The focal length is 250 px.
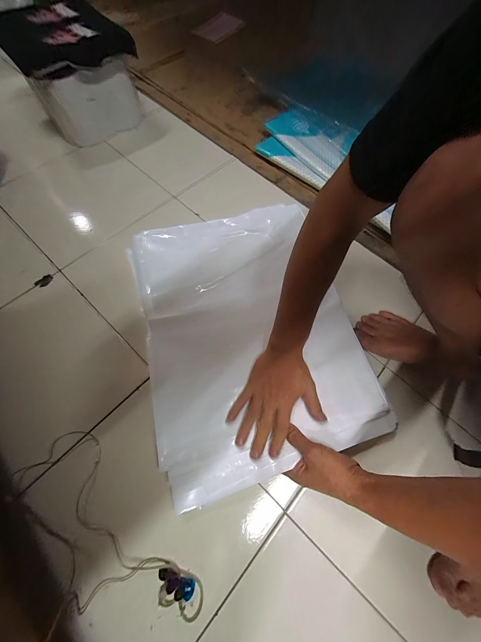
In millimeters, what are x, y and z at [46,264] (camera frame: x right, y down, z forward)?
(-380, -113, 519)

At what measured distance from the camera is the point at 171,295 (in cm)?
48.2

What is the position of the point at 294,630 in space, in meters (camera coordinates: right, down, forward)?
(0.076, 0.422, 0.345)

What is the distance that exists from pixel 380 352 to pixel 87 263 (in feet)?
1.92

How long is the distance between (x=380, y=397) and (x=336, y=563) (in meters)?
0.24

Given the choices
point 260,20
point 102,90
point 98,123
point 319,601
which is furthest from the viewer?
point 260,20

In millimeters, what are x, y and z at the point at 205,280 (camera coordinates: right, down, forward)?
(-66, -79, 500)

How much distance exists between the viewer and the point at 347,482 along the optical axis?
0.995 feet

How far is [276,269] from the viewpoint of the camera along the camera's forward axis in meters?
0.51

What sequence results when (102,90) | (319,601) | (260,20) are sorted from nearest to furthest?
(319,601) < (102,90) < (260,20)

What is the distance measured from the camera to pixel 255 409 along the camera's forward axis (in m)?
0.39

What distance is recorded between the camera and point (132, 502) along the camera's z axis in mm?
375

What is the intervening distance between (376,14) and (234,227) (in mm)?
728

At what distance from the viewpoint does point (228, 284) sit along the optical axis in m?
0.49

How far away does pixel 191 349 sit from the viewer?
0.43 metres

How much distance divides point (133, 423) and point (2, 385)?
0.749 feet

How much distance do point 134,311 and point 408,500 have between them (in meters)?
0.48

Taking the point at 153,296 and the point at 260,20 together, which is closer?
the point at 153,296

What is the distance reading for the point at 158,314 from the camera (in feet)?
1.47

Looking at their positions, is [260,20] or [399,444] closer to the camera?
[399,444]

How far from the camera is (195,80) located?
2.525 feet

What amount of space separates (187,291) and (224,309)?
3.25 inches
